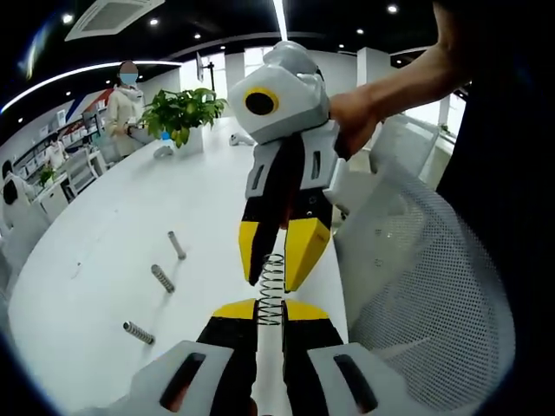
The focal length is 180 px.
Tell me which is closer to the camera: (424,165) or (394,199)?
(394,199)

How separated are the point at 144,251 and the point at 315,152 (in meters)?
0.361

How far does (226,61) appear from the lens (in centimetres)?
383.8

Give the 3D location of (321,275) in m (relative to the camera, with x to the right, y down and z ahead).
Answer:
(0.075, 0.092, 0.266)

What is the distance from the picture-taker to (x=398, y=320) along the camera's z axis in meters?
0.179

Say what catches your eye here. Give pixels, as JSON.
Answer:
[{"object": "loose spring", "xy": [271, 286]}]

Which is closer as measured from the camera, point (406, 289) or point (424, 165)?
point (406, 289)

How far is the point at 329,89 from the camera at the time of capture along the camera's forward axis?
4.037 metres

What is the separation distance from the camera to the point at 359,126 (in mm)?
166

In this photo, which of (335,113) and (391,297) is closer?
(335,113)

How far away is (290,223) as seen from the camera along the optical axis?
4.75 inches

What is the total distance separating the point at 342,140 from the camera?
6.48 inches

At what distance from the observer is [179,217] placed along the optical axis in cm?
38.9

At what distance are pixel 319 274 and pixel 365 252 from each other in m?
0.081

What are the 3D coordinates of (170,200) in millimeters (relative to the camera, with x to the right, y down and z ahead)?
(-281, -41, 448)

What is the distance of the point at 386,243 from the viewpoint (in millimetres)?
228

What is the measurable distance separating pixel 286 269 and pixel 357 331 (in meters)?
0.214

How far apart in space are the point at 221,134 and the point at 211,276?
991 millimetres
